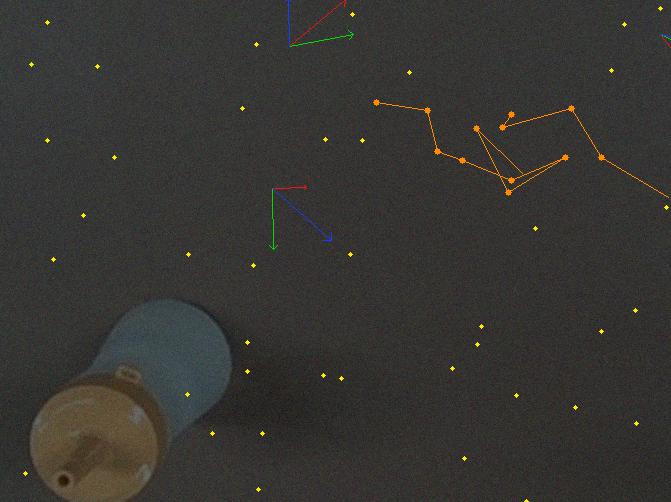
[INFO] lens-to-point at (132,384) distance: 41 centimeters
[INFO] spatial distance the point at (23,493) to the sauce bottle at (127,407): 22 centimeters
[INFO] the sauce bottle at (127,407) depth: 40 centimeters
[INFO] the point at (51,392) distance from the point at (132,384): 17 centimeters
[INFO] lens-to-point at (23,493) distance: 58 centimeters
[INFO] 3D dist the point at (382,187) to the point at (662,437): 21 centimeters
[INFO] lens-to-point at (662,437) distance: 54 centimeters
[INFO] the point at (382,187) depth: 54 centimeters
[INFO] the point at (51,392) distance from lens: 57 centimeters
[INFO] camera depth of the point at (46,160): 55 centimeters
